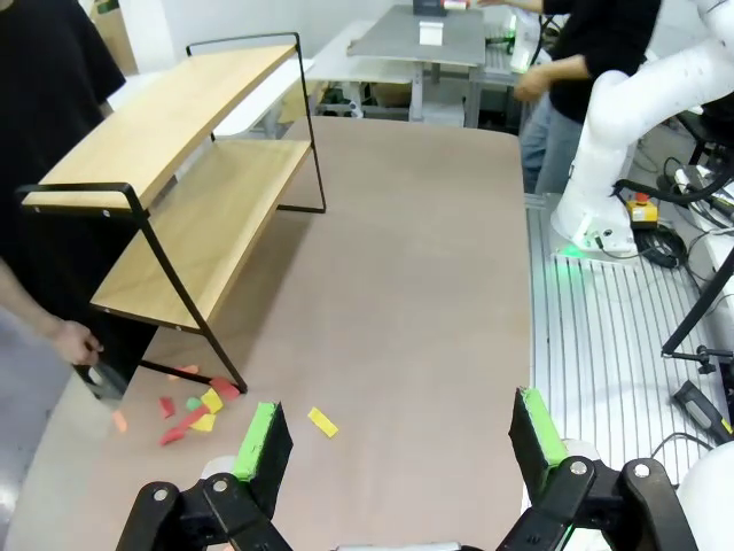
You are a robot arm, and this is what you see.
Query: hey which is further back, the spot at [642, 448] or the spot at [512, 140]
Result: the spot at [512, 140]
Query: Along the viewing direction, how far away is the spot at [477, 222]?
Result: 783 millimeters
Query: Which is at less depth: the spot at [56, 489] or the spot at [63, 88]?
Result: the spot at [63, 88]
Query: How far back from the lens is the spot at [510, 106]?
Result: 2296 millimeters
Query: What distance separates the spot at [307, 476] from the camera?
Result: 483 millimeters
